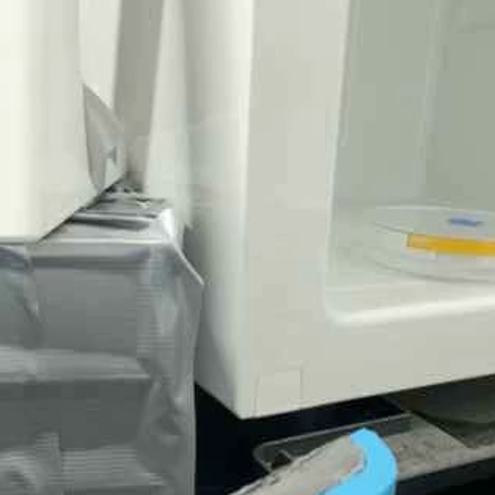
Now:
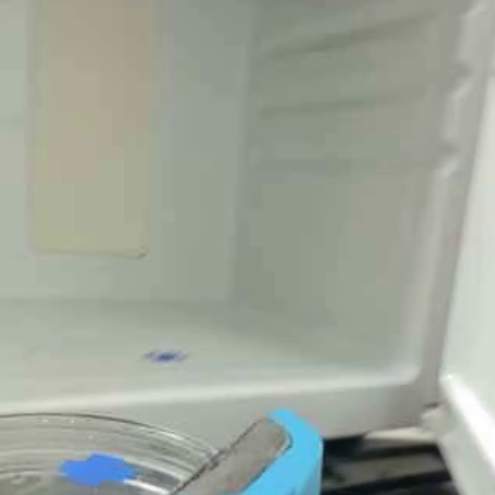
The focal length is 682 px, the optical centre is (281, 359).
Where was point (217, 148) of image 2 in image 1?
[427, 9]
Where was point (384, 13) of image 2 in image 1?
out of view
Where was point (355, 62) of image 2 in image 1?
out of view
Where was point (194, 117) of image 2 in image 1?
out of view
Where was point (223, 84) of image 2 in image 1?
out of view
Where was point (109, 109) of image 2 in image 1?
out of view
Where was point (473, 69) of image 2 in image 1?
out of view
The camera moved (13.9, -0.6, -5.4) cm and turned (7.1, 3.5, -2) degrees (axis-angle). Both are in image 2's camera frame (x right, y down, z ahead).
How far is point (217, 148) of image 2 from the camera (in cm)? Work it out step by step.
Same point in image 1: (427, 9)
Lens distortion: small
Without the rotation = (427, 9) rotated by (-7.1, -3.5, 2) degrees = (387, 117)
Shift in x = 387 − 217 = 170 px
Pixels from centre = 387 − 281 = 106 px
Depth = (focal length × move right − pixels from centre × move ahead) ÷ shift = (682 × 13.9 − 106 × (-5.4)) ÷ 170 = (9479.8 − (-572.4)) ÷ 170 = 10052.2 ÷ 170 = 59.1 cm
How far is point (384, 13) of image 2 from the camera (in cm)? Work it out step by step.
Same point in image 1: out of view, so can't triangulate
Depth by eye ≈ 45.9 cm
